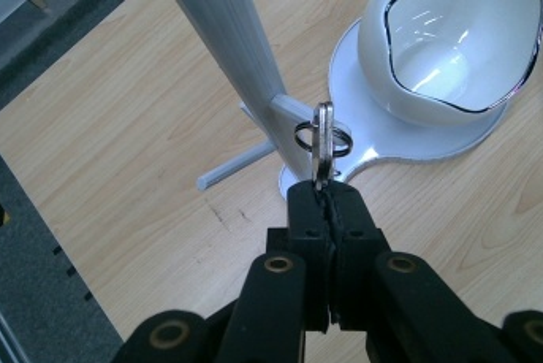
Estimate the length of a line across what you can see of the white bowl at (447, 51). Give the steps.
Actual size ≈ 12.7 cm
Edges: (360, 62), (534, 62)
Size in pixels = 534 - 360 = 174 px
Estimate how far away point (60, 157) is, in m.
0.375
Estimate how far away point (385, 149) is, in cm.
31.5
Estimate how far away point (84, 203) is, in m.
0.359
